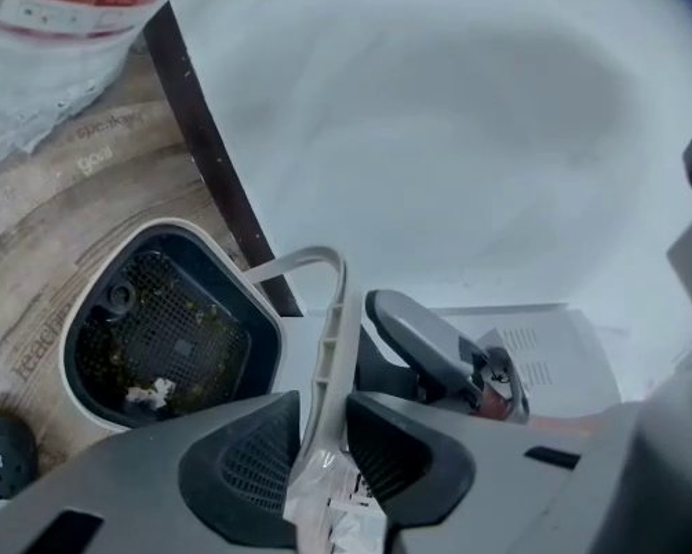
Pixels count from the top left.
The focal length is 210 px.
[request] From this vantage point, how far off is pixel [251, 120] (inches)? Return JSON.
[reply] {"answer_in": 11.3}
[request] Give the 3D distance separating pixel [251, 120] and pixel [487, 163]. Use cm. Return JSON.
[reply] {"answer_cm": 38.9}
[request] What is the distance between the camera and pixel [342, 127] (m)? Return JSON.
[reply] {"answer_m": 0.290}
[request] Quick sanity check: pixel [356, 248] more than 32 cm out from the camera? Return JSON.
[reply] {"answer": true}
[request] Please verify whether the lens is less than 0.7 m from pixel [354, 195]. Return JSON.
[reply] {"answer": true}
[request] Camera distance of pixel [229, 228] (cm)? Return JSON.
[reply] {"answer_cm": 42.4}
